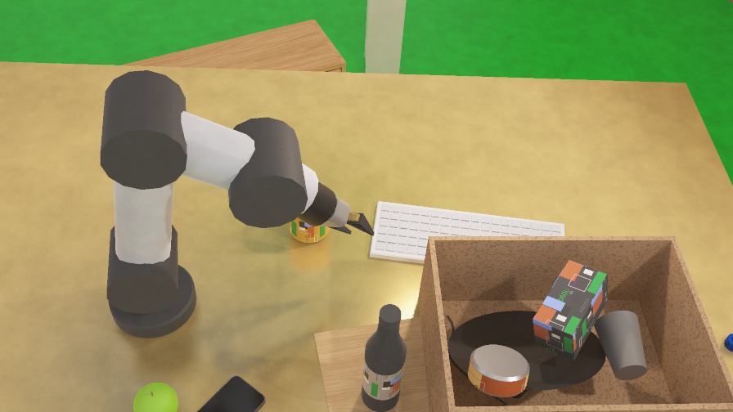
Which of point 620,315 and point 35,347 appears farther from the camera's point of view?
point 35,347

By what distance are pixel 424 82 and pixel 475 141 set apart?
0.214 meters

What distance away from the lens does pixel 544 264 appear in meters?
1.239

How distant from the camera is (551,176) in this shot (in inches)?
60.22

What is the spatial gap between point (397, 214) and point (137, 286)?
50.5cm

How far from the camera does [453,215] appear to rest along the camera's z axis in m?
1.424

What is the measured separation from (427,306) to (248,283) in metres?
0.330

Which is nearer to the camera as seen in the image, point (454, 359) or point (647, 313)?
point (454, 359)

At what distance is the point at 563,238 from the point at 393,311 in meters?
0.344

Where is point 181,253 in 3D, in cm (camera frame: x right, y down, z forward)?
(-33.5, 8.6, 135.5)

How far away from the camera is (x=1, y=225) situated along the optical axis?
137.9 centimetres

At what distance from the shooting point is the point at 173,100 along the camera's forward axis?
3.240 feet

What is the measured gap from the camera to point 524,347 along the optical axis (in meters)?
1.214

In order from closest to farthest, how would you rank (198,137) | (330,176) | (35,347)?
1. (198,137)
2. (35,347)
3. (330,176)

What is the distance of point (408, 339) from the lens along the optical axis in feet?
4.118

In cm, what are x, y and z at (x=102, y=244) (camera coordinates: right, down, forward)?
(-47.9, 7.1, 136.0)

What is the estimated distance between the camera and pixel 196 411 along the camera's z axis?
115.4 centimetres
